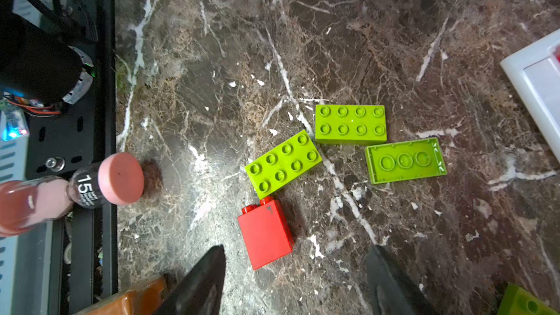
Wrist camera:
Q: Counting everything to the gripper's right as seen by the camera, is the pink hourglass one of the things counted?
A: no
Q: Explaining to a person looking back at the camera: is the red brick at (265, 233) on their left or right relative to the pink hourglass?
A: left
